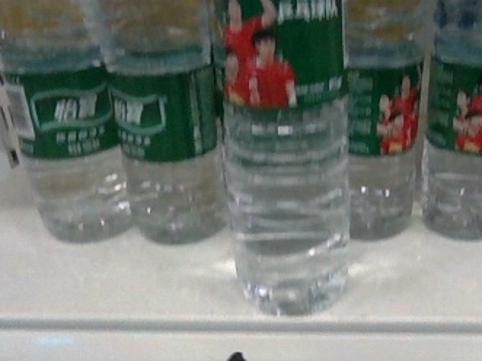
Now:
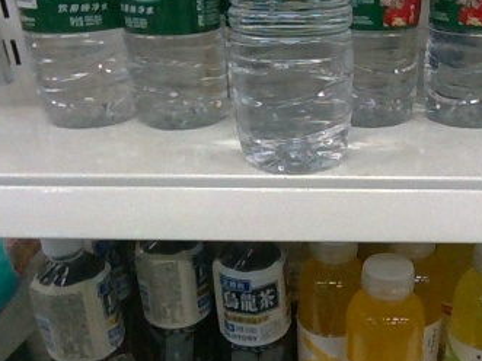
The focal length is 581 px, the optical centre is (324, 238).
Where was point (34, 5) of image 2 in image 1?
[32, 134]
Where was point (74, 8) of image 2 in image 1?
[72, 136]
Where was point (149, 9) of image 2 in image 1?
[146, 140]
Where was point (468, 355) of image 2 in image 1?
out of view
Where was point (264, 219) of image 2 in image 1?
out of view
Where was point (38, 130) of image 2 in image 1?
[39, 245]
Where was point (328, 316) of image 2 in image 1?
out of view
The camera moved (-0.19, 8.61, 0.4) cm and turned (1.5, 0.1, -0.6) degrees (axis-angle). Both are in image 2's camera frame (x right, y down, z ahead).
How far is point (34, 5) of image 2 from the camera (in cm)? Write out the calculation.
Same point in image 1: (32, 134)
Lens distortion: small
With the camera's turn undone = (32, 134) rotated by (-1.5, -0.1, 0.6) degrees = (33, 147)
Shift in y = 147 − 5 = 142 px
Pixels from centre = 147 − 238 = -91 px
Depth = (focal length × move down − pixels from centre × move ahead) / shift = (581 × 8.61 − (-91) × 0.4) / 142 = (5002.41 − (-36.4)) / 142 = 5038.81 / 142 = 35.5 cm
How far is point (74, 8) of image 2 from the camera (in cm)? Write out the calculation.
Same point in image 1: (72, 136)
Lens distortion: small
With the camera's turn undone = (72, 136) rotated by (-1.5, -0.1, 0.6) degrees = (73, 149)
Shift in y = 149 − 8 = 141 px
Pixels from centre = 149 − 238 = -89 px
Depth = (focal length × move down − pixels from centre × move ahead) / shift = (581 × 8.61 − (-89) × 0.4) / 141 = (5002.41 − (-35.6)) / 141 = 5038.01 / 141 = 35.7 cm
